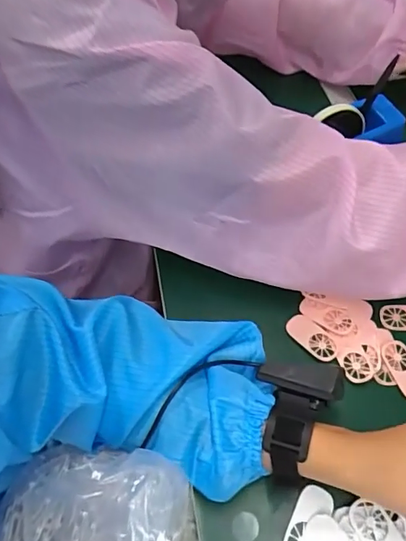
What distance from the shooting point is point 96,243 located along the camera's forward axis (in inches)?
21.81

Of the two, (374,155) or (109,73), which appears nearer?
(109,73)

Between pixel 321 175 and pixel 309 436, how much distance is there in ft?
0.698

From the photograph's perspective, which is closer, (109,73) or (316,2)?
(109,73)

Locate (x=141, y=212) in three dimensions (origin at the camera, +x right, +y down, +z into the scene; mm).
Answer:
(-61, -58, 447)

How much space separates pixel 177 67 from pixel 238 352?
250 millimetres

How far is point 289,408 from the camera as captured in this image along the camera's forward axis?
362 millimetres

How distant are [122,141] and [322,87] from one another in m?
0.441

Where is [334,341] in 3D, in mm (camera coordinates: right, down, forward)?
(133, 71, 449)

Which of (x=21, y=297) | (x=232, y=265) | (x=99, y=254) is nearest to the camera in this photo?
(x=21, y=297)

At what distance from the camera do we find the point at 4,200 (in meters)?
0.526

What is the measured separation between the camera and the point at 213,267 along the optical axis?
0.480m

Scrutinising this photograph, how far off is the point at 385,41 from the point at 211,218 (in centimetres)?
38.6

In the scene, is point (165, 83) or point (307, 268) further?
point (307, 268)

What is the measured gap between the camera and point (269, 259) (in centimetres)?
43.9

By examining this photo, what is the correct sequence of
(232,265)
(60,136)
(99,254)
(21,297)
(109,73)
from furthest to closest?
(99,254) > (232,265) > (60,136) > (21,297) > (109,73)

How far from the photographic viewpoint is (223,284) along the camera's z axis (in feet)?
1.608

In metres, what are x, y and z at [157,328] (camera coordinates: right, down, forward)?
(-0.040, 0.051, 0.408)

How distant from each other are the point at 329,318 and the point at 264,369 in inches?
4.48

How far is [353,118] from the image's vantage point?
498mm

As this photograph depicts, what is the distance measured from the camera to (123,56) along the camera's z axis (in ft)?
1.071

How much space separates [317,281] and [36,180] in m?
0.303

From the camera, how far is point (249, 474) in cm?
35.8
